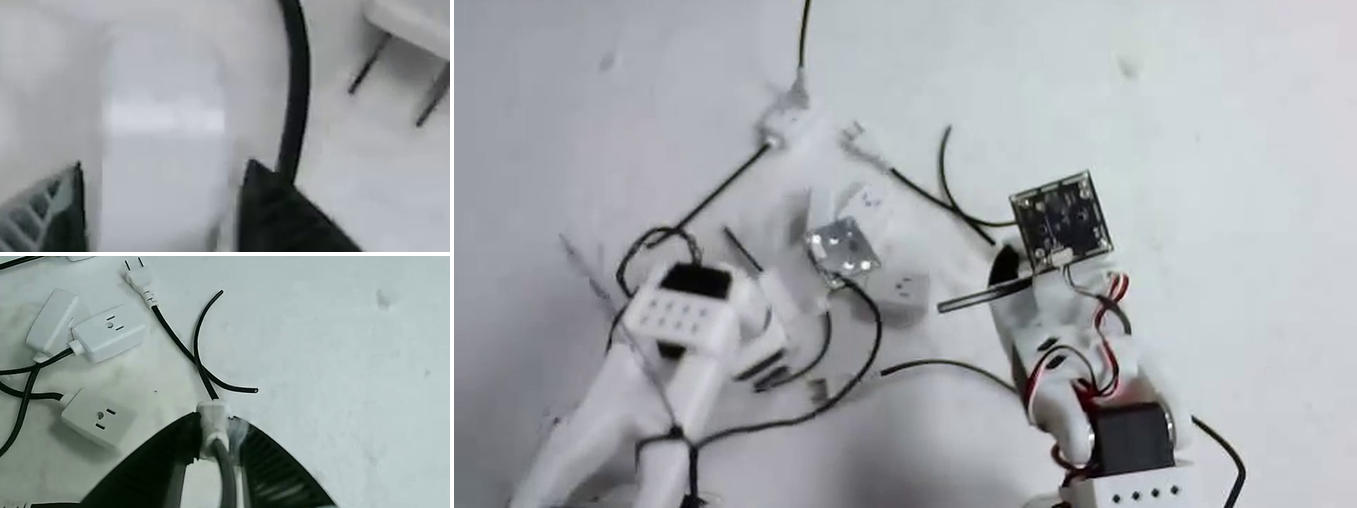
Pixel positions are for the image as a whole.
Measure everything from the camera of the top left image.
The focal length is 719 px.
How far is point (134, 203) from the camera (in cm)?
10.5
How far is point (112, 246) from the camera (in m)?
0.109
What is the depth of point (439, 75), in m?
0.129
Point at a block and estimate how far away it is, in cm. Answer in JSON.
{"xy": [155, 152], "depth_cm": 10.2}
